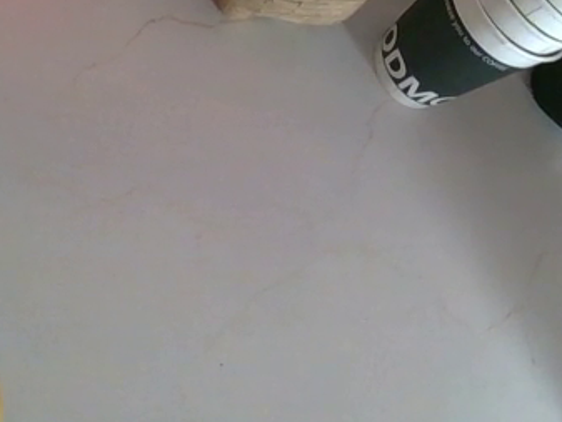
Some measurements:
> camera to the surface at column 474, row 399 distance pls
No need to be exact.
42 cm
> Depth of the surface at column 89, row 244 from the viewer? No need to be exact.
33 cm
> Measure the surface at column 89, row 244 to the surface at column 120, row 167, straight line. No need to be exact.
4 cm
